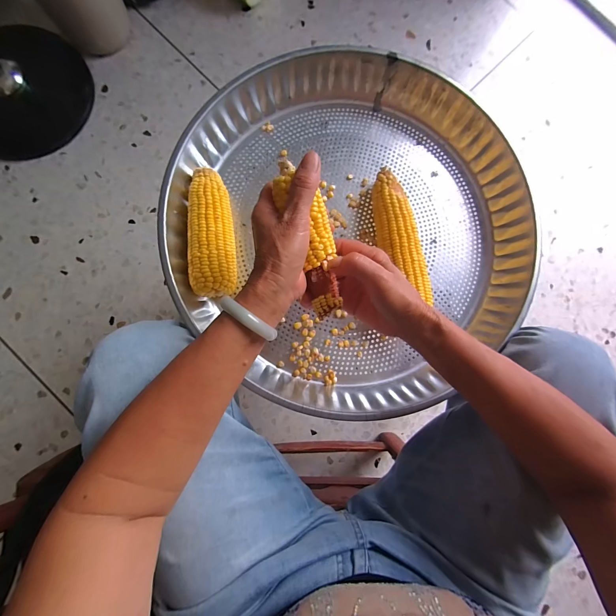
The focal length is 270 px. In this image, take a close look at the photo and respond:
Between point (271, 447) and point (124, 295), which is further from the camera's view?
point (124, 295)

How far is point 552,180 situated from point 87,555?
1.276m

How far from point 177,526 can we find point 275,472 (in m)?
0.131

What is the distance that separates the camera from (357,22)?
860 millimetres

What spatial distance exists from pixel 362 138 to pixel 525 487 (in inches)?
19.82

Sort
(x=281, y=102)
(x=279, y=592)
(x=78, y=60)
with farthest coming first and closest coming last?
(x=78, y=60) > (x=281, y=102) > (x=279, y=592)

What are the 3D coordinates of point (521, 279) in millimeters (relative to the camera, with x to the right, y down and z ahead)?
(296, -40, 378)

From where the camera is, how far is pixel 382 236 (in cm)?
37.8

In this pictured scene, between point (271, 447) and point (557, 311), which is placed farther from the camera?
point (557, 311)

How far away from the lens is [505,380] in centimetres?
25.2

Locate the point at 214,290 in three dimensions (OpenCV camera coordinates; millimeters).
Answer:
(-119, -22, 345)

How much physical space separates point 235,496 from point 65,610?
16.2cm

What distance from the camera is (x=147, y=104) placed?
779mm

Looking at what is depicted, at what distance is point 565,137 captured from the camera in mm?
871

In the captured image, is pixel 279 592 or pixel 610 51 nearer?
pixel 279 592

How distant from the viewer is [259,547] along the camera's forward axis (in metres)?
0.305

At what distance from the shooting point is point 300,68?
0.392m

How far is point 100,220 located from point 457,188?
0.854m

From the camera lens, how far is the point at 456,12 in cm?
89.0

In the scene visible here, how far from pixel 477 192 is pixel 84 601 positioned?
0.599m

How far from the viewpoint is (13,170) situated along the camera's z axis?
73.8 cm

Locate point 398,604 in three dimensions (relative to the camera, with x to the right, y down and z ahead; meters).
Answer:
(0.070, 0.229, 0.211)

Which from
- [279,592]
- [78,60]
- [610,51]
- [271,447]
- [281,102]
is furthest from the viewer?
[610,51]
